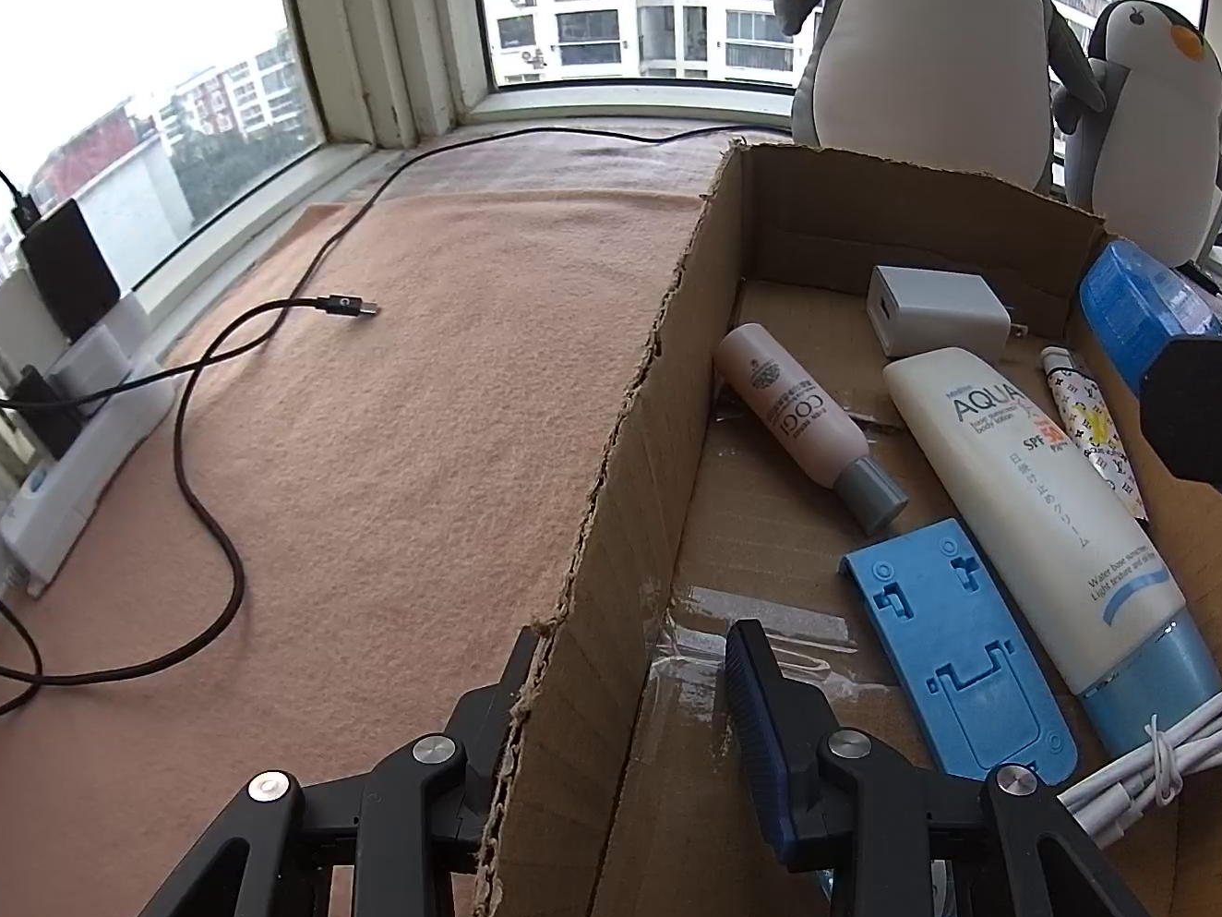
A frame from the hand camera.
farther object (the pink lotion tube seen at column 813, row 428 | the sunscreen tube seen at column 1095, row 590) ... pink lotion tube
